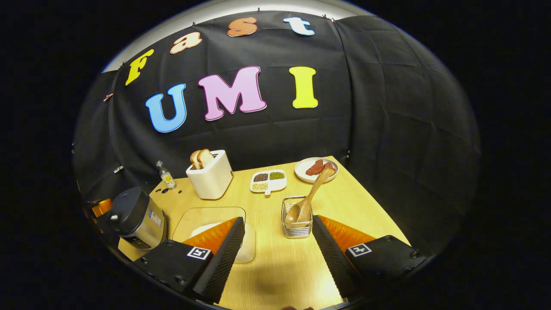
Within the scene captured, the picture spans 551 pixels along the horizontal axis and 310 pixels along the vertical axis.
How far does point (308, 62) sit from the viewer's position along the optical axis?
0.673 m

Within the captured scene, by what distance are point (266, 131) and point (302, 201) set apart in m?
0.576

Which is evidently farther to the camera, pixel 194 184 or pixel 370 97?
pixel 370 97

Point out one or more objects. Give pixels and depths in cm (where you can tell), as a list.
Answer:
- wooden spoon (318, 180): 32.5 cm
- cooker (135, 215)
- wire chopstick holder (297, 222)
- small bottle (165, 174): 58.3 cm
- wooden table (344, 206): 39.7 cm

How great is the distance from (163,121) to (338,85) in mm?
1188

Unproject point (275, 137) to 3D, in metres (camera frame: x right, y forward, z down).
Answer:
(-0.006, 0.827, -0.143)

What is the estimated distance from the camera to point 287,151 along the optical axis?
879 mm

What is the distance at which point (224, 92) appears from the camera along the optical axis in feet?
2.130

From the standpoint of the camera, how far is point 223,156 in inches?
24.15

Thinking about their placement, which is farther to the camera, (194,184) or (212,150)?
(212,150)

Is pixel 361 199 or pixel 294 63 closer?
pixel 361 199

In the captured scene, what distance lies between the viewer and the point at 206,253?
0.199 feet

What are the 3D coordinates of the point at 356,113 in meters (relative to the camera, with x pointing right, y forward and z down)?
(0.578, 0.833, -0.370)

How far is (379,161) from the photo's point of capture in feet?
2.398

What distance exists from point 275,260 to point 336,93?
1.045m

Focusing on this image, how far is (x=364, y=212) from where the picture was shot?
1.143ft

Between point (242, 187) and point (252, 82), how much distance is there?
64.0 cm

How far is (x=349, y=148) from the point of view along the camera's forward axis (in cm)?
97.3
